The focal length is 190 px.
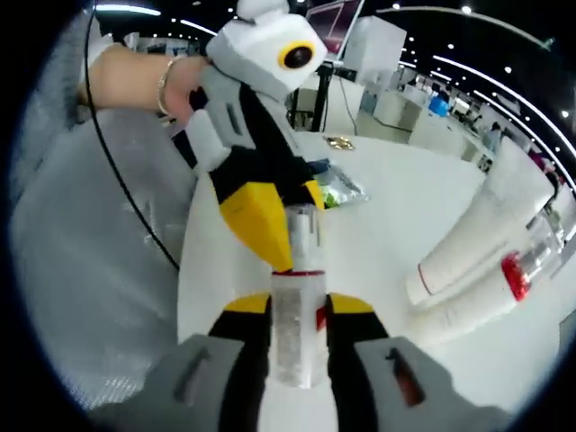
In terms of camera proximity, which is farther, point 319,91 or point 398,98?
point 398,98

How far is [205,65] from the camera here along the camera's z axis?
0.299 ft

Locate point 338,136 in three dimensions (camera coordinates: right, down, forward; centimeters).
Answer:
(10.2, -19.0, 44.4)

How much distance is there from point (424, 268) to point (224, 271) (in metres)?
0.204

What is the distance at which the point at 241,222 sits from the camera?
3.58 inches

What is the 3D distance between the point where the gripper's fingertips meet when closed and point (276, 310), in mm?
36

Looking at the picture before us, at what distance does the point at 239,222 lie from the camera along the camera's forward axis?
91 mm

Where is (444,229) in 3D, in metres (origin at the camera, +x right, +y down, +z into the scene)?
(0.259, 0.031, 0.261)

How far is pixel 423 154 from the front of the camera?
0.495 m

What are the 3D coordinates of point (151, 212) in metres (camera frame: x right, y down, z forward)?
(-0.169, 0.002, 0.169)

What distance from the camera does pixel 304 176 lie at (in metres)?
0.137

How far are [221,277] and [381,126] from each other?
11.986 feet

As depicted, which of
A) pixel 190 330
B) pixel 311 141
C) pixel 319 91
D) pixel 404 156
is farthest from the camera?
pixel 319 91

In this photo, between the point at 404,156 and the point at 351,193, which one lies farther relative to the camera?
the point at 404,156

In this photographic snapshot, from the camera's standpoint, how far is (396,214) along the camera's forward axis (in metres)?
0.267

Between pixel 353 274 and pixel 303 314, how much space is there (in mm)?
109

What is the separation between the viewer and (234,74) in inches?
3.78

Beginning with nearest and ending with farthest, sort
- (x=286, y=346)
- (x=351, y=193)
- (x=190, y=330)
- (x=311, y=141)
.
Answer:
(x=286, y=346) < (x=190, y=330) < (x=351, y=193) < (x=311, y=141)

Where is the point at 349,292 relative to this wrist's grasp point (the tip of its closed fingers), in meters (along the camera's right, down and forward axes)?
(0.041, 0.028, 0.047)

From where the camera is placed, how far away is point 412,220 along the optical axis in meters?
0.264

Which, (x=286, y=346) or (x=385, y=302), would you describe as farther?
(x=385, y=302)

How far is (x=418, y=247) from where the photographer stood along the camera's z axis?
225 mm

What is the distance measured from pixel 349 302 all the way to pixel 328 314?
0.015 metres

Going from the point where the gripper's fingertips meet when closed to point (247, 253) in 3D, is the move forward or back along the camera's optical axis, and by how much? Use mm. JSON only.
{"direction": "forward", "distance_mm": 65}

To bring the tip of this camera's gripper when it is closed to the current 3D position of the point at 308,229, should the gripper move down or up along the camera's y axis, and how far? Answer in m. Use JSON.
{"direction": "up", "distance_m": 0.045}

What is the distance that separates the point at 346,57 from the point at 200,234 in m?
4.975

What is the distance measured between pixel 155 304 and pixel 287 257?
0.511ft
